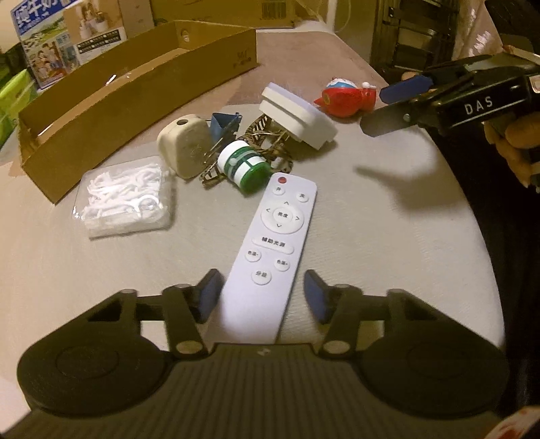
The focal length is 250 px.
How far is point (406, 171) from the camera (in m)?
0.222
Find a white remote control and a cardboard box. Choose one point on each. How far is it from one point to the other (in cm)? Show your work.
White remote control: at (250, 310), depth ~ 14.8 cm
Cardboard box: at (81, 119), depth ~ 18.0 cm
Gap across the image ~ 22.2 cm
Depth gap = 18.0 - 14.8 = 3.2 cm
Distance = sqrt(gap across the image**2 + depth gap**2) = sqrt(22.2**2 + 3.2**2) = 22.4 cm
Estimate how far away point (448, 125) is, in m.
0.107
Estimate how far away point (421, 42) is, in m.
0.798
